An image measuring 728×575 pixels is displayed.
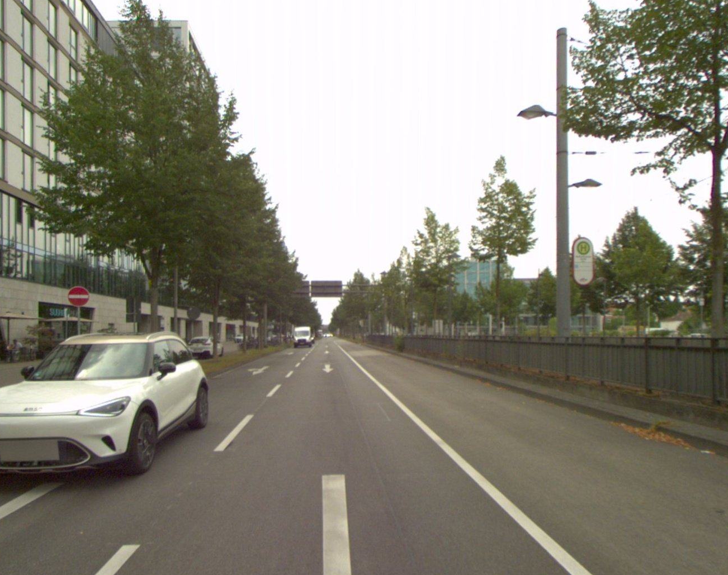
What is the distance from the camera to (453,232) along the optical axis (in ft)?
91.6

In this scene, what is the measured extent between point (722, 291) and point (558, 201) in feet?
18.6

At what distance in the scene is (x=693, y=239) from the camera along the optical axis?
40.1 metres

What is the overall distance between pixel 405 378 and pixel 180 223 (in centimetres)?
918

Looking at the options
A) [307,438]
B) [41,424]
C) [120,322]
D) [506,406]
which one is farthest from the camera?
[120,322]

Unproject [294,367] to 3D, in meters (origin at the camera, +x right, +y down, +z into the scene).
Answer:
(-3.42, 3.90, 24.04)

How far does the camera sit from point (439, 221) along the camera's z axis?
27.9 metres

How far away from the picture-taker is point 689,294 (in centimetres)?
4229

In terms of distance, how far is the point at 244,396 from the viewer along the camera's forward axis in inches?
524

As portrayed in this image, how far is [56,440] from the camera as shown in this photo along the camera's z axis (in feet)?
15.2

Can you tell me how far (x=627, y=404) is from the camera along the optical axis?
8.90 m

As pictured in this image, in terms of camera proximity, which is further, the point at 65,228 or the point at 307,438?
the point at 65,228

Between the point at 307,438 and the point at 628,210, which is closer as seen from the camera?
the point at 307,438

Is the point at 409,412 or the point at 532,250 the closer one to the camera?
the point at 409,412

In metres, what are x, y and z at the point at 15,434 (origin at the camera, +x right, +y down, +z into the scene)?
(-3.60, 1.51, 4.86)

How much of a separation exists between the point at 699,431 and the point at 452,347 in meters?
14.6

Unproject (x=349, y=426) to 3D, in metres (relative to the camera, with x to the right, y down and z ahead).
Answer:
(-0.29, 2.49, 8.93)

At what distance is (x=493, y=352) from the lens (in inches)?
647

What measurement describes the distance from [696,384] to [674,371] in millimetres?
553

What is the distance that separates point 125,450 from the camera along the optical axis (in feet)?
16.4

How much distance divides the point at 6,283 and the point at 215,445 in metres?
28.5

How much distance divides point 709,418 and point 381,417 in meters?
5.15

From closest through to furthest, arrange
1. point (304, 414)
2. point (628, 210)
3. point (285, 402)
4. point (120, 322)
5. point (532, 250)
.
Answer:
point (304, 414)
point (285, 402)
point (532, 250)
point (120, 322)
point (628, 210)
